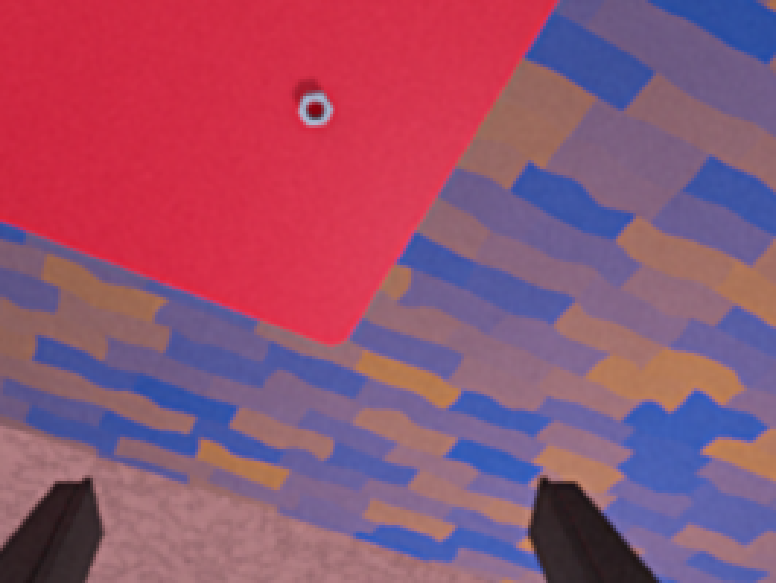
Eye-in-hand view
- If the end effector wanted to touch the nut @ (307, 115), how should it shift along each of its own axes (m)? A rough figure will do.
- 0.00 metres to the left, 0.03 metres up and 0.26 metres forward in the gripper frame.
